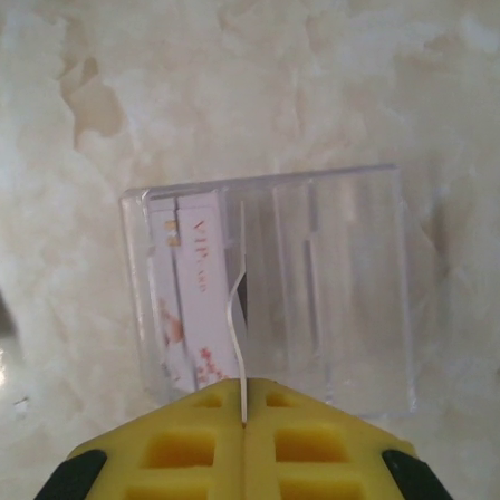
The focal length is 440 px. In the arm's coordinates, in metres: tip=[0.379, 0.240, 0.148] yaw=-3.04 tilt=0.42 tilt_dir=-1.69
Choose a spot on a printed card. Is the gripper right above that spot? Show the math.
Printed card: pixel (190, 288)
Spot straight below the gripper: (222, 311)
Error right in the image: about -0.014 m
Error up in the image: about 0.009 m
Image right, in the arm's axes = (cos(yaw), sin(yaw)) = (cos(-3.04), sin(-3.04)) = (-0.995, -0.101)
Image up, in the arm's axes = (-sin(yaw), cos(yaw)) = (0.101, -0.995)
Move = error right * image right + error up * image up = -0.014 * (-0.995, -0.101) + 0.009 * (0.101, -0.995) = (0.015, -0.008) m
New position = tip + move = (0.379, 0.240) + (0.015, -0.008) = (0.394, 0.232) m
Length of the move = sqrt(0.015^2 + (-0.008)^2) = 0.017 m
Lined up (within 0.02 m)? 0.017 < 0.02, so yes
